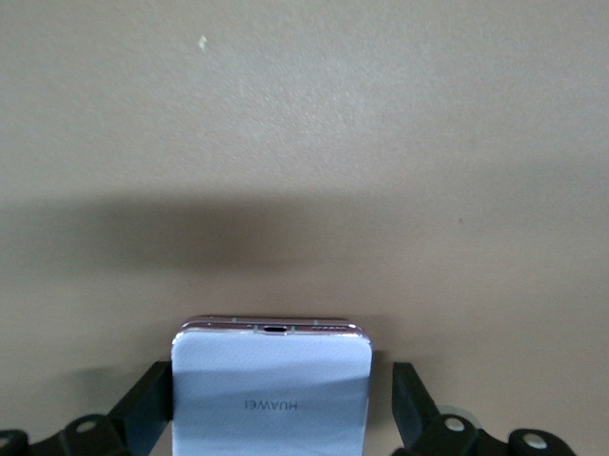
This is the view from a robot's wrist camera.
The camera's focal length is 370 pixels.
Which one is farther, camera-wise: the point at (461, 37) or the point at (378, 412)?
the point at (378, 412)
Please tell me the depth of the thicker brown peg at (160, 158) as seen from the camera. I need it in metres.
I can't see the thicker brown peg here.
How far is it from the point at (138, 373) over to the point at (282, 95) in metres?
0.121 m
Find a phone. Give the pixel, then the depth in metres.
(271, 399), 0.136 m
